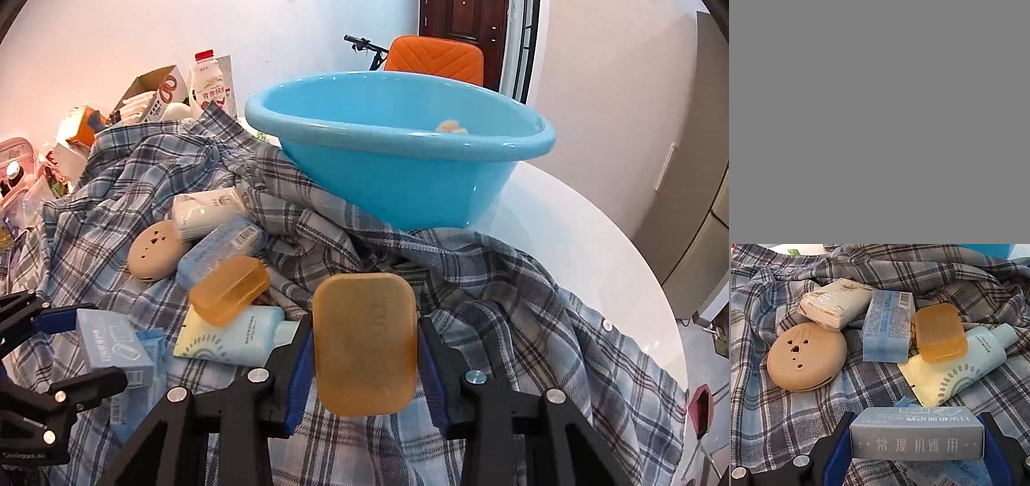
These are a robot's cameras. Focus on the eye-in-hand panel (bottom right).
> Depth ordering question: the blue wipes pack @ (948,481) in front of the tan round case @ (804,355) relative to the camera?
yep
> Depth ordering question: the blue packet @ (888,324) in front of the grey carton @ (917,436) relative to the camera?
nope
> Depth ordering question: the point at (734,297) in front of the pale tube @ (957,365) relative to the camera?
nope
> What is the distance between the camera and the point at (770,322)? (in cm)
Close to 25.4 cm.
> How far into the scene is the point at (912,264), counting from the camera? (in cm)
It's 21.8 cm away.
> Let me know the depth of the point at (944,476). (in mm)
The depth is 126 mm.
